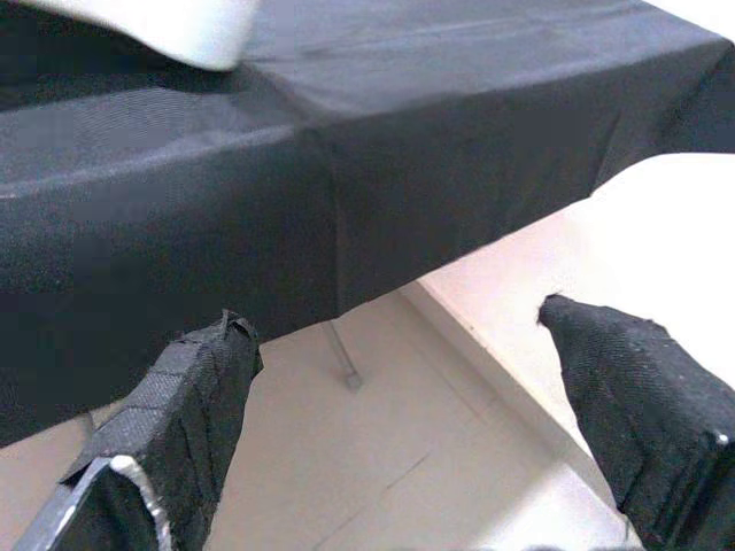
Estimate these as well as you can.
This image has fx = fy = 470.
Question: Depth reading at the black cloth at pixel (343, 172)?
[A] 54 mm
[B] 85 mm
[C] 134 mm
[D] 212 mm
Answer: D

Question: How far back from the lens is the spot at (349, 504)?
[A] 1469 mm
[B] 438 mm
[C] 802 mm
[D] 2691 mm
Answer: C

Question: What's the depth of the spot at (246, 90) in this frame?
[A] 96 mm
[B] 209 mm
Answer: B

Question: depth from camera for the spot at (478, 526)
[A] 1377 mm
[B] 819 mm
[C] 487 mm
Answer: B

